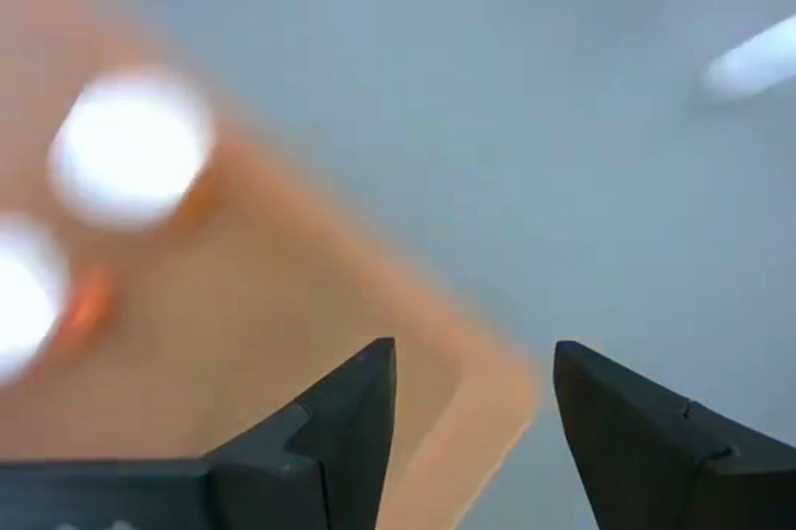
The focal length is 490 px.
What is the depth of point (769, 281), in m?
0.339
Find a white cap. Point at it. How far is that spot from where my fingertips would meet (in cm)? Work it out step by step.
Where the fingertips would meet: at (478, 360), depth ≈ 11.0 cm
White cap: at (131, 150), depth ≈ 17.3 cm
Ahead = object depth − fingertip depth = 17.3 − 11.0 = 6.3 cm
Right of the fingertips ≈ -11.9 cm
Down from the fingertips ≈ -6.4 cm
Total distance = √(ahead² + right² + down²) = √(6.3² + (-11.9)² + (-6.4)²) = 14.9 cm
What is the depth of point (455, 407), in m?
0.273
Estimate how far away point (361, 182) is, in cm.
26.2
